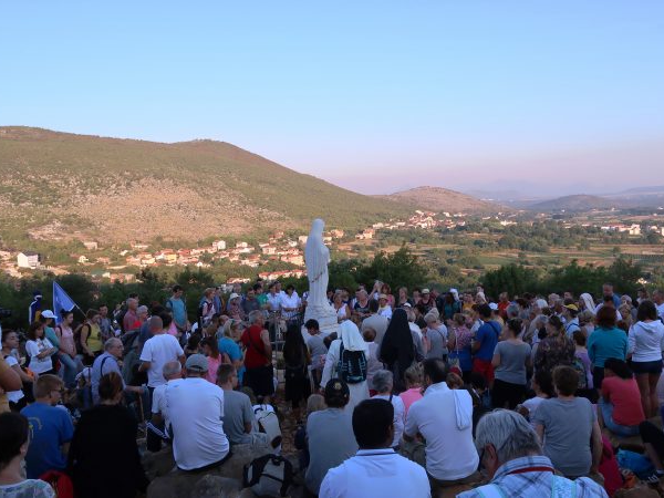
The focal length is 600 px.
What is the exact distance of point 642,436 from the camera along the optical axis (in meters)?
5.60

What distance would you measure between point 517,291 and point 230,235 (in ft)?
165

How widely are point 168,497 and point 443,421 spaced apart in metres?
2.33

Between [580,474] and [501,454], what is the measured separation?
2357mm

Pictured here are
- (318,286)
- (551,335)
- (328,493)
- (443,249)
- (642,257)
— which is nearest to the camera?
(328,493)

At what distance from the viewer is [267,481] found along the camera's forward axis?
4.79m

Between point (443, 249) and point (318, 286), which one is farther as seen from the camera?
point (443, 249)

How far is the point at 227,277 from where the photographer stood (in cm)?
3748

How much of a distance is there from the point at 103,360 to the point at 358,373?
2811 mm

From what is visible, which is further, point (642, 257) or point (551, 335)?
point (642, 257)

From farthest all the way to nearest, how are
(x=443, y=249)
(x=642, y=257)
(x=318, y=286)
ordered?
(x=443, y=249) > (x=642, y=257) > (x=318, y=286)

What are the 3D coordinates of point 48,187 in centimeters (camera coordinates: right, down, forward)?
(-3068, -665, 6669)

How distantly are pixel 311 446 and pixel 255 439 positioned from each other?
1.04m

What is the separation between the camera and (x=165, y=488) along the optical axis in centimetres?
505

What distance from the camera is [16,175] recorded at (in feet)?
218

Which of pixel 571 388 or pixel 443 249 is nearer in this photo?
pixel 571 388

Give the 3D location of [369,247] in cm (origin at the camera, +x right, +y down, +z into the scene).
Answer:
(402, -17, 6450)

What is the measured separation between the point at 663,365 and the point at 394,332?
3738mm

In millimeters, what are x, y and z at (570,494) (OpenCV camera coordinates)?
(1023, 1051, 2522)

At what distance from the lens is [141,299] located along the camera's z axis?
2157cm

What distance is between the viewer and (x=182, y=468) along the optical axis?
520 cm

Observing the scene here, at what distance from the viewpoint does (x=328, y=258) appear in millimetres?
11738

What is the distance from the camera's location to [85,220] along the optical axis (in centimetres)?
6245
